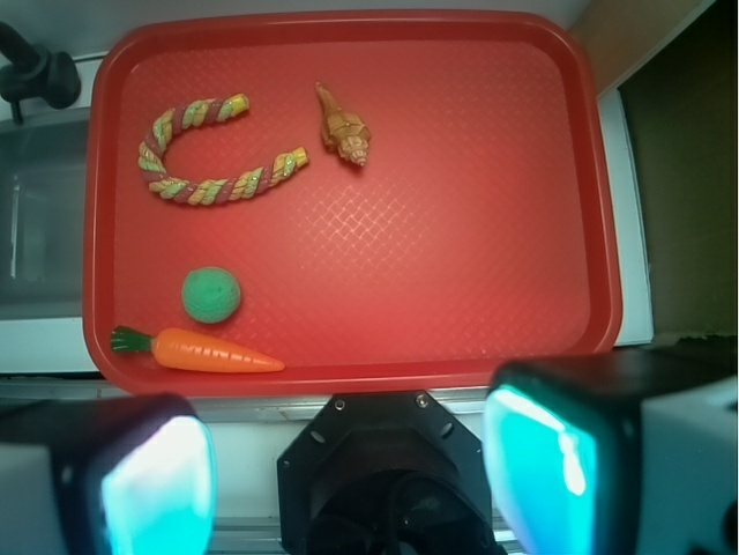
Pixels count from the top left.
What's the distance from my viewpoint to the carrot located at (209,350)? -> It's about 259 mm away.
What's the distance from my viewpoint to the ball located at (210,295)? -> It's about 246 mm away.
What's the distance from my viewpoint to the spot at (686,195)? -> It's about 260 mm away.
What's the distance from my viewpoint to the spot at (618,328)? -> It's about 279 mm away.
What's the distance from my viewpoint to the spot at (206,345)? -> It's about 260 mm away.
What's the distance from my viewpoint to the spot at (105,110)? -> It's about 283 mm away.
